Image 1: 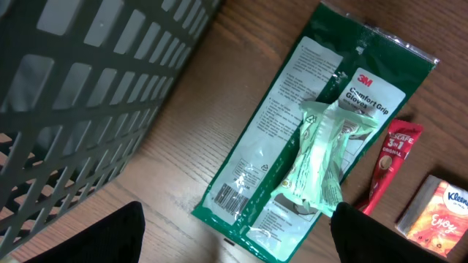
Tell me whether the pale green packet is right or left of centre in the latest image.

right

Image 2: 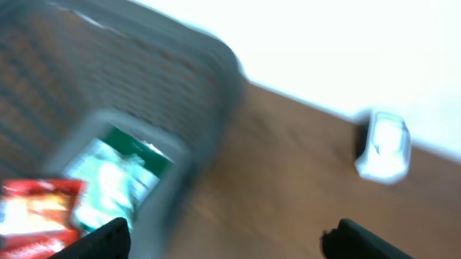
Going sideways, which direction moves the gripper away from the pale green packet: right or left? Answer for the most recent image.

right

